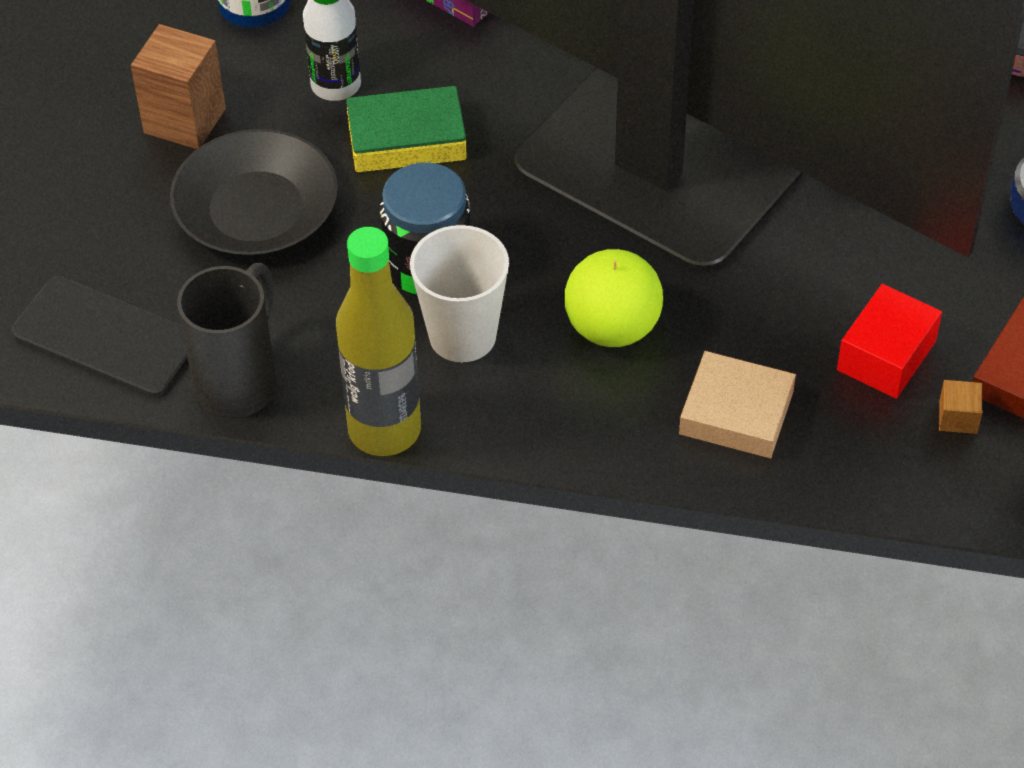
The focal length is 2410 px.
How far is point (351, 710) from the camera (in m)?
2.81
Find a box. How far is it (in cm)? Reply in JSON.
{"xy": [737, 404], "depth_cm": 194.2}
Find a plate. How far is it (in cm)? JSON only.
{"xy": [253, 191], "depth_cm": 211.5}
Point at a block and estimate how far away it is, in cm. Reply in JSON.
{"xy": [960, 406], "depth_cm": 193.1}
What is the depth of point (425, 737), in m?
2.79
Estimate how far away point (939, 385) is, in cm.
198.3
